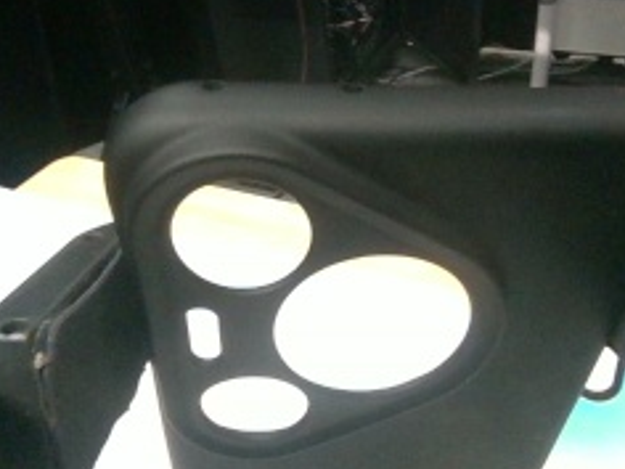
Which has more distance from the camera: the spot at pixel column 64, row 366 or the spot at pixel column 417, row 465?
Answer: The spot at pixel column 417, row 465
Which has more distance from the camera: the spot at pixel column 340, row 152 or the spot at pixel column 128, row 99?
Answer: The spot at pixel column 128, row 99
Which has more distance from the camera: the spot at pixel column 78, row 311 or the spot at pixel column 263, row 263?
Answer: The spot at pixel column 263, row 263
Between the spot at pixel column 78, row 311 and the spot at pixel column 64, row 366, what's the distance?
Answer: About 0.7 cm
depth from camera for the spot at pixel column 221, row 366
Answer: About 8.8 cm
